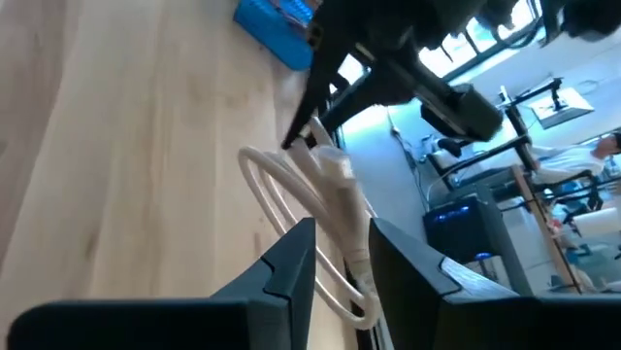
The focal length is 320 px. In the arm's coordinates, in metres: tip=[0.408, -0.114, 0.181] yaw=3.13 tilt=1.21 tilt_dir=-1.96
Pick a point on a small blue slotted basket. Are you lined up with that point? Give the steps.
Small blue slotted basket: at (257, 16)
Going straight down, the gripper lands at: (137, 329)
Offset right in the image ≈ 0.001 m
Offset up in the image ≈ 0.403 m
Image right, in the arm's axes = (cos(yaw), sin(yaw)) = (cos(3.13), sin(3.13)) = (-1.000, 0.012)
Image up, in the arm's axes = (-sin(yaw), cos(yaw)) = (-0.012, -1.000)
Move = offset right × image right + offset up × image up = 0.001 × (-1.000, 0.012) + 0.403 × (-0.012, -1.000) = (-0.006, -0.403) m
Target = tip + move = (0.408, -0.114) + (-0.006, -0.403) = (0.402, -0.517) m
Distance to move = √((-0.006)² + (-0.403)²) = 0.403 m
Lined up (within 0.02 m)? 0.403 ≥ 0.02, so no
